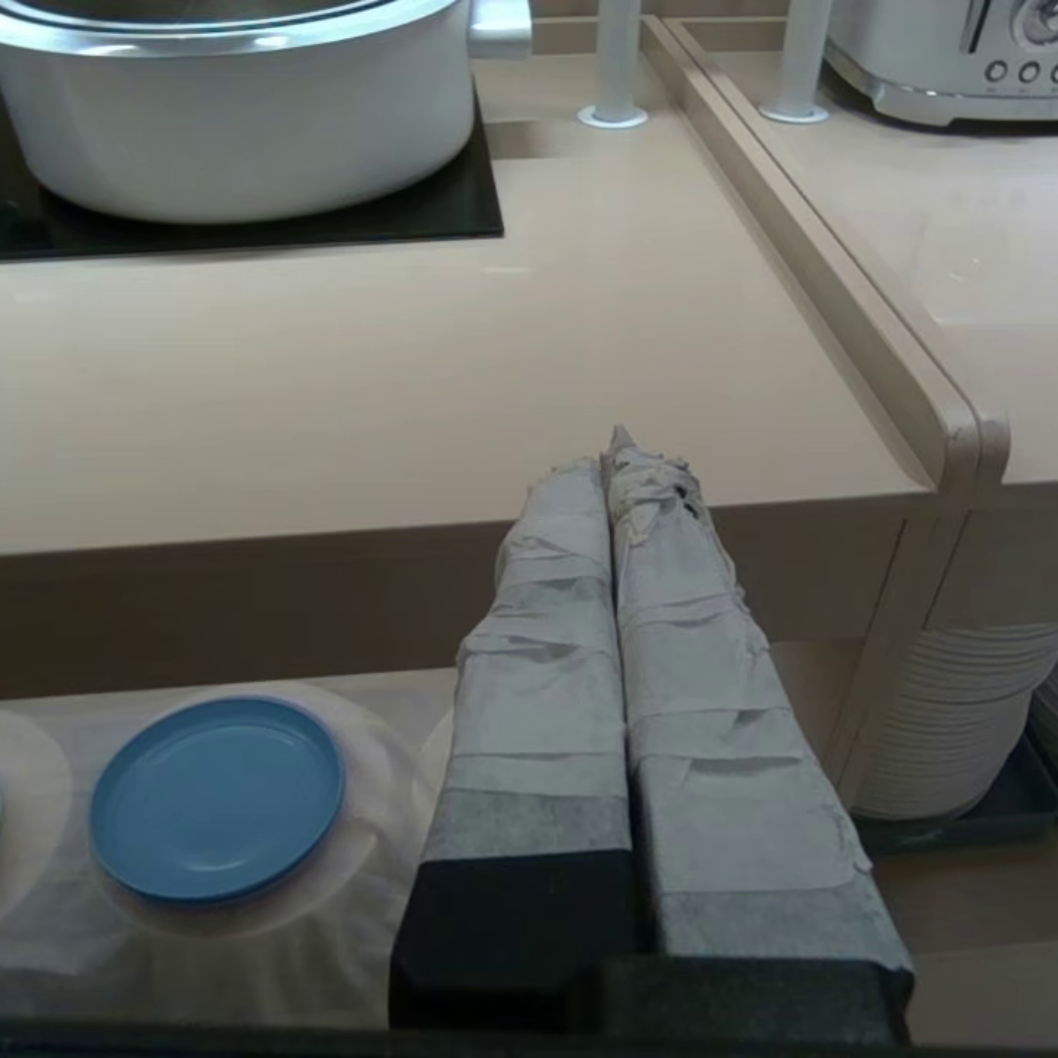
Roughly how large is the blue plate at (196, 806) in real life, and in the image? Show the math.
Physical size ≈ 19.0 cm
Edge pixels: (91, 835), (342, 766)
Size in pixels = sqrt((342 - 91)^2 + (835 - 766)^2) = 260 px
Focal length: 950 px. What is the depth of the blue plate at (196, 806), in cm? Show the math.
Depth = focal length * physical size / size in pixels = 950 * 19.0 / 260 = 69.4 cm
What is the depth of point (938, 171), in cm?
66.6
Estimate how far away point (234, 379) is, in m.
0.460
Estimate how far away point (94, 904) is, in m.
0.687
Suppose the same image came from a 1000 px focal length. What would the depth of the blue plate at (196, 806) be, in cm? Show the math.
Depth = focal length * physical size / size in pixels = 1000 * 19.0 / 260 = 73.1 cm
